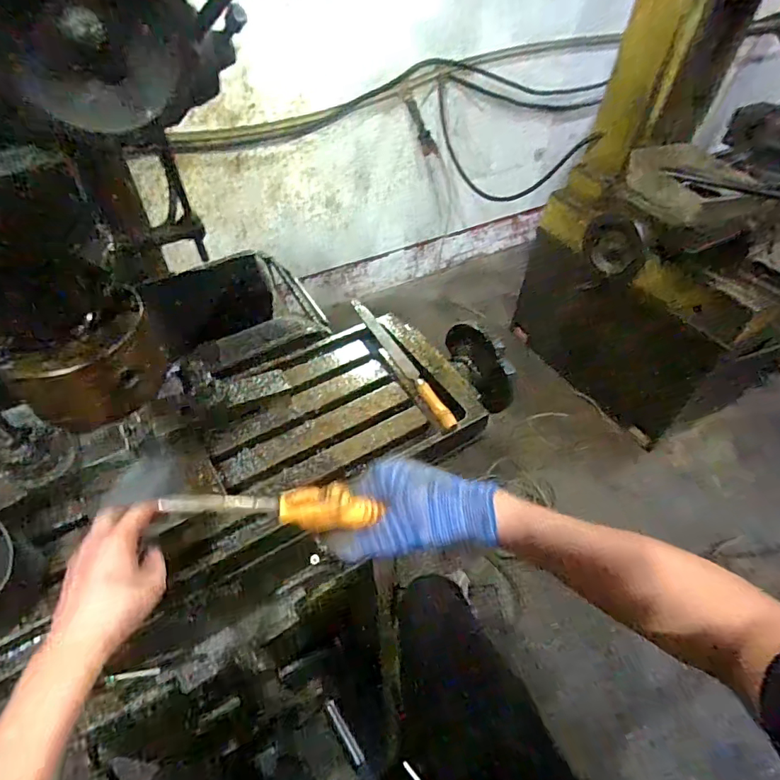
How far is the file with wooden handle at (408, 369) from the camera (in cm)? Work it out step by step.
Endpoints: (351, 302), (454, 429)
Actual size ≈ 23.4 cm
Apparent size = √((454 - 351)² + (429 - 302)²) = 164 px
Focal length ≈ 470 px
Distance from the camera = focal length × actual size / apparent size = 470 × 23.4 / 164 = 67.1 cm
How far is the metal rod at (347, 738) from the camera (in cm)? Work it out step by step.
Endpoints: (326, 700), (362, 766)
Actual size ≈ 9.1 cm
Apparent size = √((362 - 326)² + (766 - 700)²) = 75 px
Distance from the camera = focal length × actual size / apparent size = 470 × 9.1 / 75 = 57.0 cm
